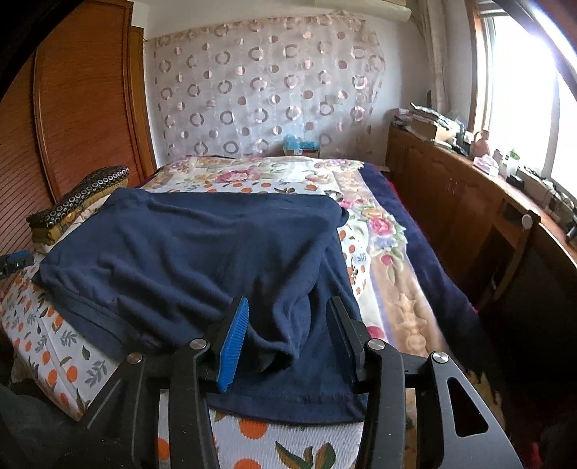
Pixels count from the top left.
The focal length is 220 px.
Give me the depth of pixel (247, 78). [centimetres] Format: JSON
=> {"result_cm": 155.5}
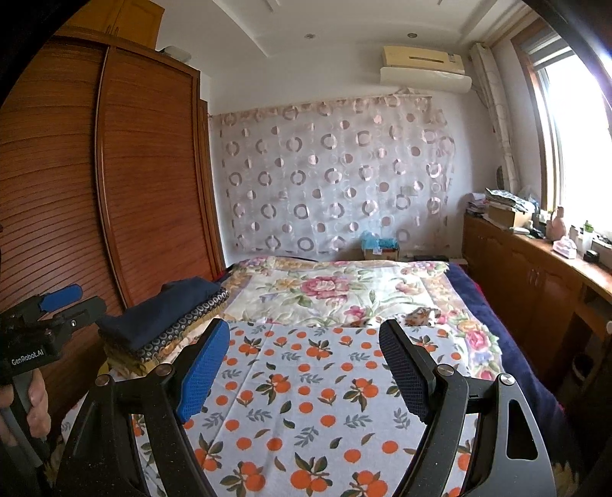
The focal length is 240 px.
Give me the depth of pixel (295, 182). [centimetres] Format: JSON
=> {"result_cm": 205.0}
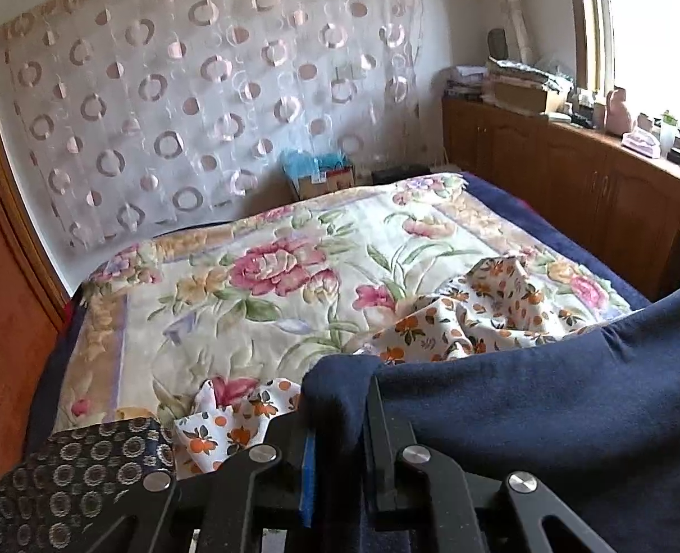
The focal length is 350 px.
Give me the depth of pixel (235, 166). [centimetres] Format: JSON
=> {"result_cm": 166.0}
